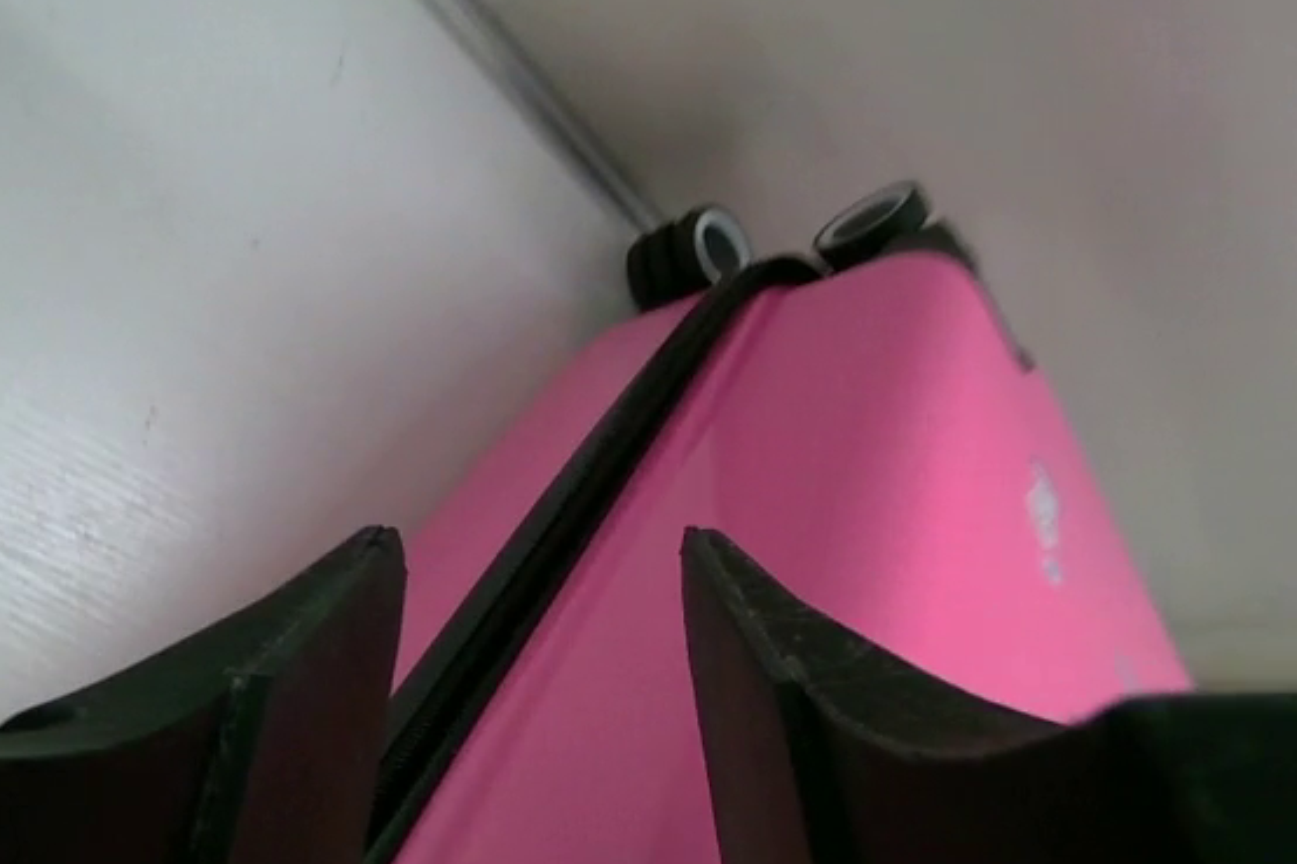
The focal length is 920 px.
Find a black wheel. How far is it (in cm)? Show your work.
Pixel: (698, 249)
Edge pixels: (630, 286), (742, 226)
Apparent span = sqrt((742 - 630)**2 + (286 - 226)**2) = 127 px
Physical span ~ 6.7 cm
Depth = focal length * physical span / apparent span = 920 * 6.7 / 127 = 48.5 cm
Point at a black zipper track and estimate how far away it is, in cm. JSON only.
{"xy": [448, 687], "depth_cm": 21.1}
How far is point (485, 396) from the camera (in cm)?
41.6
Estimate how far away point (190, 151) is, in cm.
32.9
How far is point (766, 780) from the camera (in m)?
0.08
